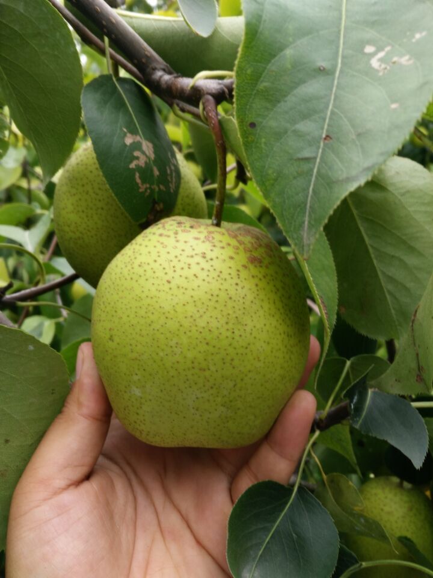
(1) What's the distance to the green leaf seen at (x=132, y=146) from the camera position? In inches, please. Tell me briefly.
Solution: Approximately 14.1 inches.
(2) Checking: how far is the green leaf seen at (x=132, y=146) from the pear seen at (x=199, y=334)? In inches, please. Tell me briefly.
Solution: About 3.9 inches apart.
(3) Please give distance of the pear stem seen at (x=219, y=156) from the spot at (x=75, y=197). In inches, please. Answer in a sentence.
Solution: I'd say 3.7 inches.
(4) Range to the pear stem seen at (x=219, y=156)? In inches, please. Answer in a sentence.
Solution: It's 13.1 inches away.
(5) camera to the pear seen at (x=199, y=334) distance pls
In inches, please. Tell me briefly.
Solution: Roughly 12.2 inches from the viewpoint.
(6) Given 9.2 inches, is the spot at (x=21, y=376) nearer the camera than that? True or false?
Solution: false
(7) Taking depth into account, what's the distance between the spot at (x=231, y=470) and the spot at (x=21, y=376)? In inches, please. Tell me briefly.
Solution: About 5.0 inches, straight-line.
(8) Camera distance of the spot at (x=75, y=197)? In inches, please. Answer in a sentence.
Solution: It's 15.6 inches away.
